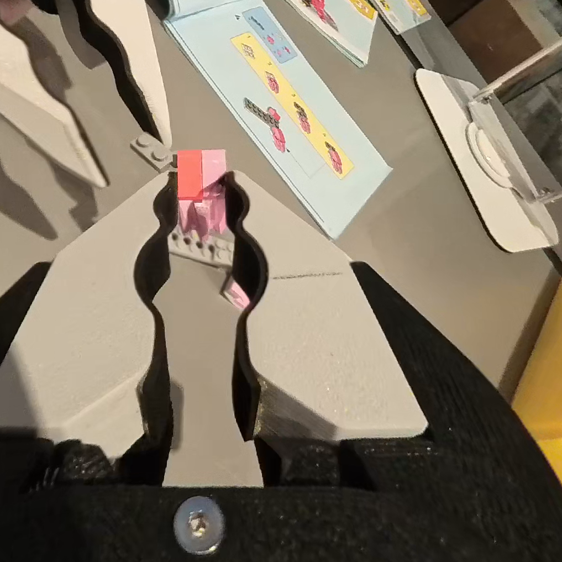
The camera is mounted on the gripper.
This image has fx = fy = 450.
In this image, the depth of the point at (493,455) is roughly 7 centimeters.
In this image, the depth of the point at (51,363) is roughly 7 centimeters.
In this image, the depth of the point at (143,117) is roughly 14 centimeters.
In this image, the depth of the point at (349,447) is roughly 7 centimeters.
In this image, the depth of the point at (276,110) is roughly 33 centimeters.
